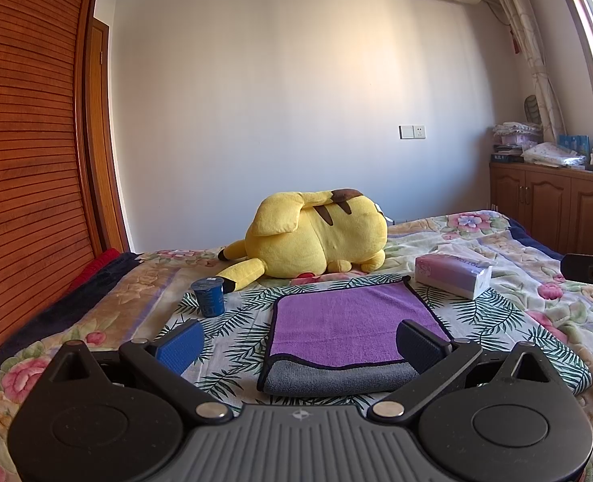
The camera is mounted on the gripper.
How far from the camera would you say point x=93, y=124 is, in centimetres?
142.7

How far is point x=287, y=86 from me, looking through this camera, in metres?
1.593

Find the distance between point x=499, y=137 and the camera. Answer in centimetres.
154.2

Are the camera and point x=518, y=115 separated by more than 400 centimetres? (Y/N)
N

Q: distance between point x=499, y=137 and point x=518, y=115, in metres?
0.342

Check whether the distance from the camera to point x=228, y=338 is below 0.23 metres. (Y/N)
N

